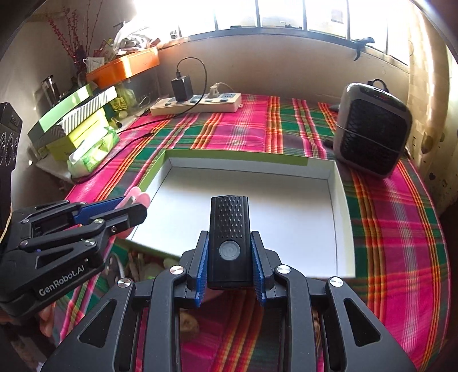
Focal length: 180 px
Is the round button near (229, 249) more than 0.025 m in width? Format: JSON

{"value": false}

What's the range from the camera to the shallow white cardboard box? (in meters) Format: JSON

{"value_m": 0.188}

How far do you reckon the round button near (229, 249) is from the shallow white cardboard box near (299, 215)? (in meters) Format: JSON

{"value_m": 0.119}

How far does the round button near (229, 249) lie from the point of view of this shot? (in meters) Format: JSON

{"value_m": 0.101}

